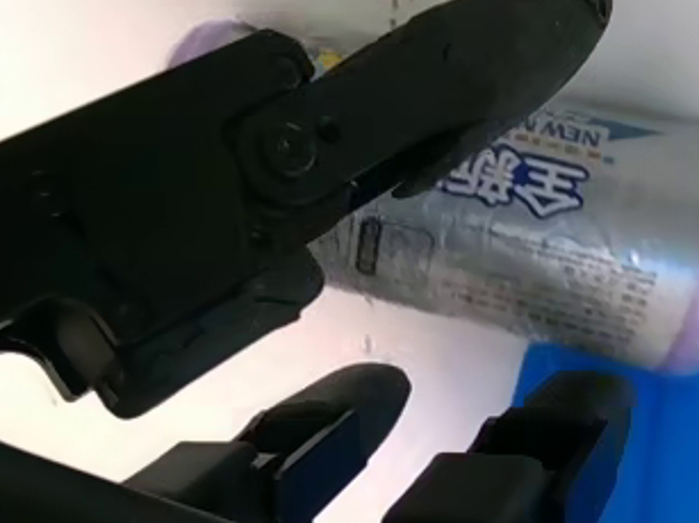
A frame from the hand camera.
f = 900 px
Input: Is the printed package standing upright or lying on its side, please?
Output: Lying on its side
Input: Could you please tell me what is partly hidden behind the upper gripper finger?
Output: A shiny, plastic-wrapped cylindrical package
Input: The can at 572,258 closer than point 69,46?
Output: Yes
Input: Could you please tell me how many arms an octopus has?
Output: An octopus has eight arms.
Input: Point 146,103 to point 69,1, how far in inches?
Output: A string stretched from point 146,103 to point 69,1 would measure 5.8 inches.
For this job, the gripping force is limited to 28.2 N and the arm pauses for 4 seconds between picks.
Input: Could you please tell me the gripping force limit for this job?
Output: 28.2 N
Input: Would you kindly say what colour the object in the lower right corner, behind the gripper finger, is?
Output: The object in the lower right corner is blue.
